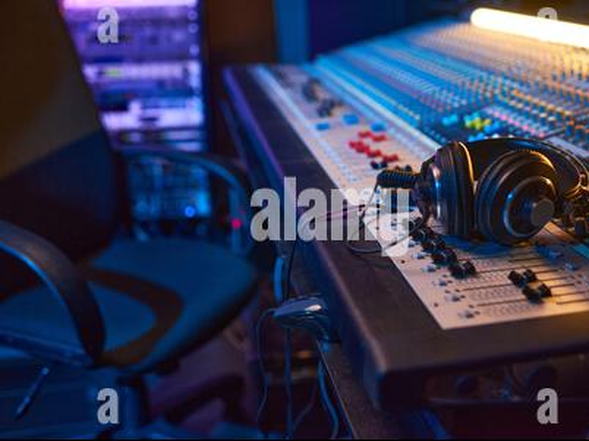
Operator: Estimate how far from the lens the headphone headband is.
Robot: About 3.9 ft
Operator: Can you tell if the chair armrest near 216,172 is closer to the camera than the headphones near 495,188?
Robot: No
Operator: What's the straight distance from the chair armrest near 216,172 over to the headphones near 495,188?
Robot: About 2.4 ft
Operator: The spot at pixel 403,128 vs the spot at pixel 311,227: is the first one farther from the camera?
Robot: Yes
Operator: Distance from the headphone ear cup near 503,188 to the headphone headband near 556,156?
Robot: About 0.4 ft
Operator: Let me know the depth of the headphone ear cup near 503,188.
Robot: About 3.6 ft
